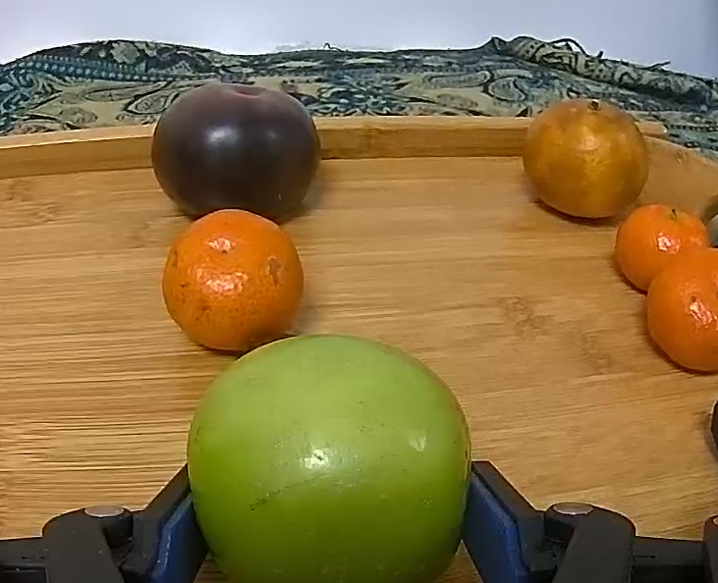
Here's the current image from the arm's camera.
Operator: Locate a green apple and estimate the distance from the camera (cm).
Robot: (329,476), 11.5 cm
Operator: At which pixel can you see the dark plum, and how far away, in cm?
Robot: (236,152), 26.0 cm
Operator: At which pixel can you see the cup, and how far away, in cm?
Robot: not in frame
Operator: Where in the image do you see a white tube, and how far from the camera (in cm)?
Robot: not in the image
Operator: Give a pixel on a bamboo tray, and its distance along the optical axis in cm.
Robot: (32,309), 23.3 cm
